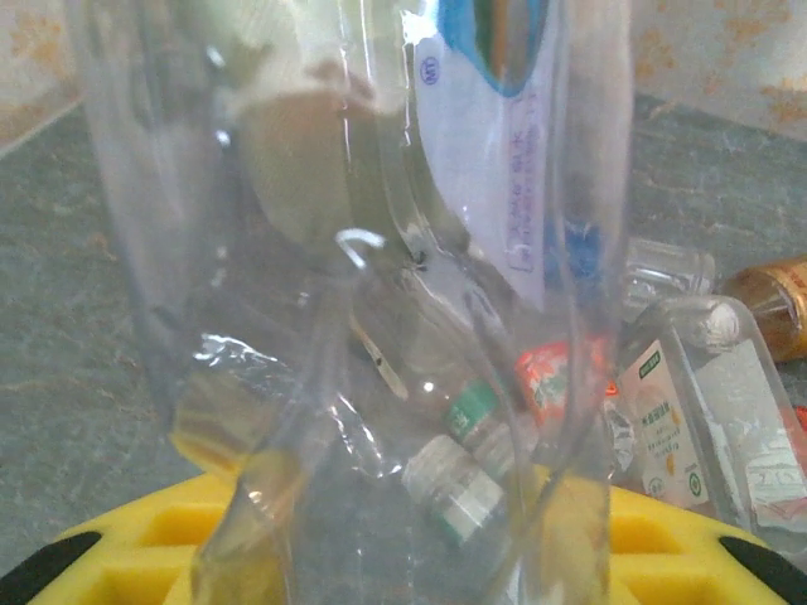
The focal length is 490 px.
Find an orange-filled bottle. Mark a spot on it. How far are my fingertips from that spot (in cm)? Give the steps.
Where the fingertips would meet: pixel (410, 483), depth: about 9.3 cm
Orange-filled bottle: pixel (772, 290), depth: about 31.7 cm
Forward = object depth - fingertip depth = 31.7 - 9.3 = 22.4 cm
Right of the fingertips: about 23.6 cm
Down from the fingertips: about -4.0 cm
Total distance = sqrt(forward^2 + right^2 + down^2) = sqrt(22.4^2 + 23.6^2 + (-4.0)^2) = 32.8 cm
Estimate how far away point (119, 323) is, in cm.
37.7
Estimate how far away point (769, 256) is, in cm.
40.0
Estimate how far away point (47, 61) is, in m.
0.56
